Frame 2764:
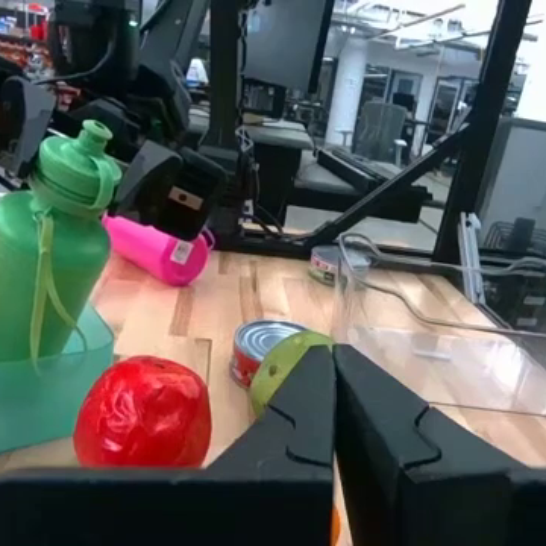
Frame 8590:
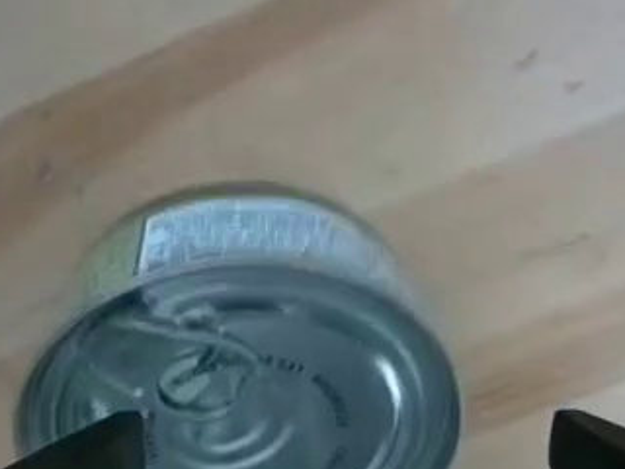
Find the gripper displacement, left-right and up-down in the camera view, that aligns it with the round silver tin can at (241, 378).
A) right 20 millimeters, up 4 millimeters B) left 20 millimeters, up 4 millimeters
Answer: B
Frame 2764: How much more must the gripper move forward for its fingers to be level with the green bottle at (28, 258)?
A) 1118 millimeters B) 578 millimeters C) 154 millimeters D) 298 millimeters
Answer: C
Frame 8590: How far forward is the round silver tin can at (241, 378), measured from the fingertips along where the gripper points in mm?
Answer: 13 millimeters
